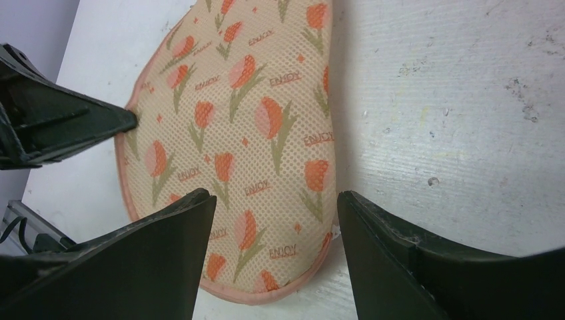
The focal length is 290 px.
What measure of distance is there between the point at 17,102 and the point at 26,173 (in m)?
0.503

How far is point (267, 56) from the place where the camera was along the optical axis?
0.711 ft

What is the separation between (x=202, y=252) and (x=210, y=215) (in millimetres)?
22

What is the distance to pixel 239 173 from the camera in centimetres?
21.7

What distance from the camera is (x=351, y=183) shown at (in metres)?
0.211

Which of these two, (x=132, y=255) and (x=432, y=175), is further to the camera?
(x=432, y=175)

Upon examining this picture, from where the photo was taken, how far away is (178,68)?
0.836 ft

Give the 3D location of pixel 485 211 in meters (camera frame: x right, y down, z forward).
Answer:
(0.119, 0.030, 0.166)

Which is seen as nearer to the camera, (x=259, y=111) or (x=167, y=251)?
(x=167, y=251)

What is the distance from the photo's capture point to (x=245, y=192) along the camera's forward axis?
0.214 m

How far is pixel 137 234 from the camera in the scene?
8.4 centimetres

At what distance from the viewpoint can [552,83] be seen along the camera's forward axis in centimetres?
16.0

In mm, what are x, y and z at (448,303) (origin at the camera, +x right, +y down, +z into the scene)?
(34, 29, 57)

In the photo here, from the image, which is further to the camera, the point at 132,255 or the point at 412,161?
the point at 412,161

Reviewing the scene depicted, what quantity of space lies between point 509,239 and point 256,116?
17.1 cm

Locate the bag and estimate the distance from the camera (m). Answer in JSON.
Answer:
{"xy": [253, 100], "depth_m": 0.211}

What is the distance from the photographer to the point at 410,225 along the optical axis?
96 mm

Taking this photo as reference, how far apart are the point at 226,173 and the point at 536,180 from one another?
194mm
